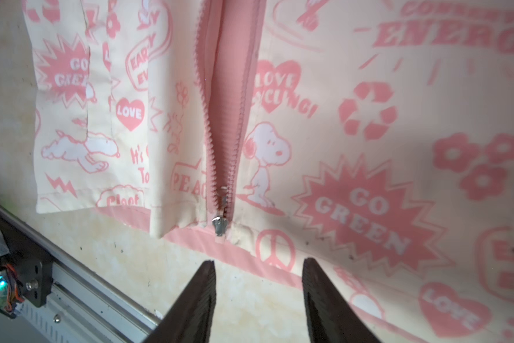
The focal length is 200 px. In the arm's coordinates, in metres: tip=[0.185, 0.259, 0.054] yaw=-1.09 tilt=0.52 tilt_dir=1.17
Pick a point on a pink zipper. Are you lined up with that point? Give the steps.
Pink zipper: pixel (230, 20)
Spot straight below the gripper: (276, 243)
Error right in the image ≈ -0.027 m
Error up in the image ≈ 0.129 m
Image right, in the arm's axes = (cos(yaw), sin(yaw)) = (cos(-1.09), sin(-1.09)) = (0.462, -0.887)
Image up, in the arm's axes = (-sin(yaw), cos(yaw)) = (0.887, 0.462)
Move = error right · image right + error up · image up = -0.027 · (0.462, -0.887) + 0.129 · (0.887, 0.462) = (0.102, 0.084) m
Goal = tip + move = (0.185, 0.259) + (0.102, 0.084) = (0.287, 0.343) m
Distance to move = √(0.102² + 0.084²) = 0.132 m
Lined up (within 0.02 m)? 0.132 ≥ 0.02, so no
